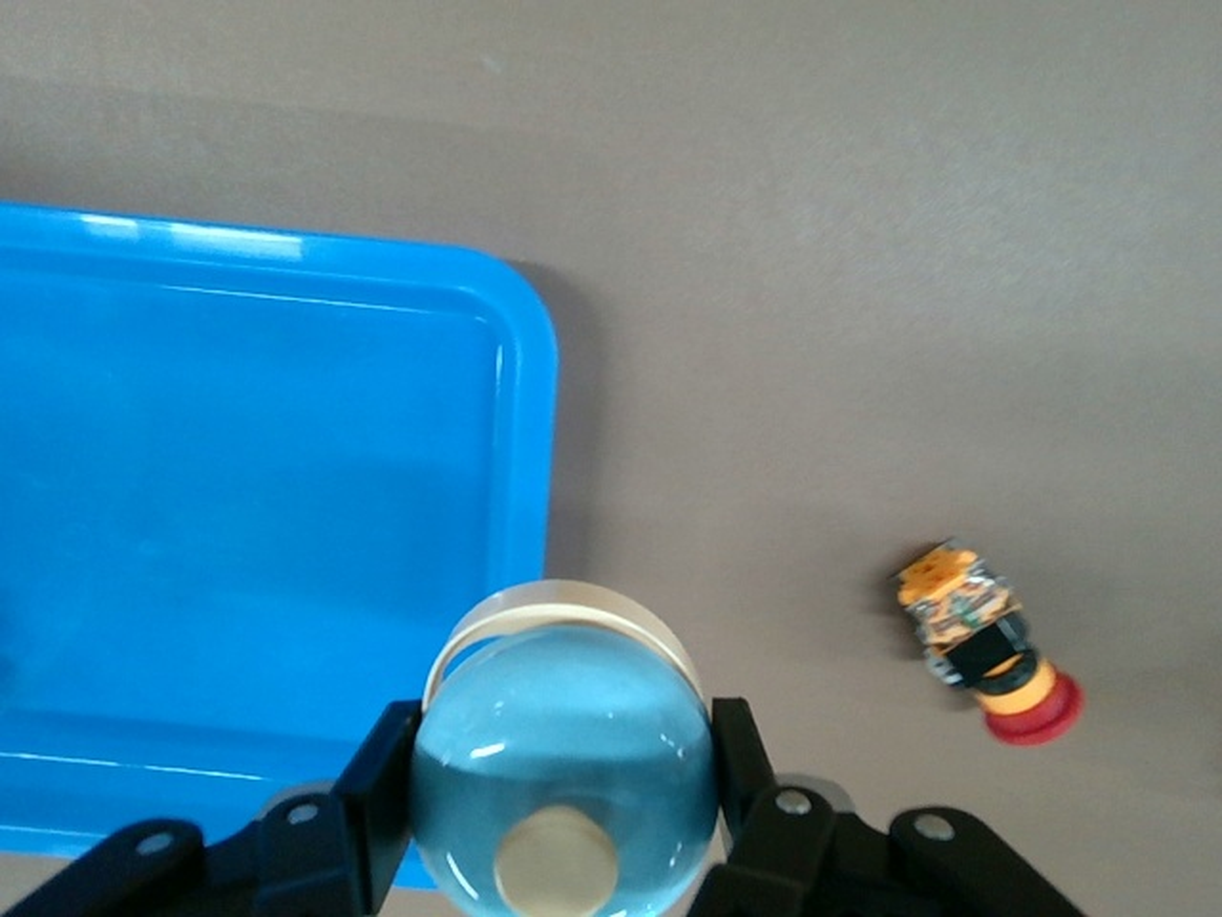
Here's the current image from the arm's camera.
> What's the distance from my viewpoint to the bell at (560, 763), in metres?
0.120
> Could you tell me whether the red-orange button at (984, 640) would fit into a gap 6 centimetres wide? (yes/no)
Yes.
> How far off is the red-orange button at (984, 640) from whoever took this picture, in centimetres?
27.4
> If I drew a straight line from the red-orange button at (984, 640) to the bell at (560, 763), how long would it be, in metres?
0.214
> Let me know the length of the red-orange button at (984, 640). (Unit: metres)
0.083
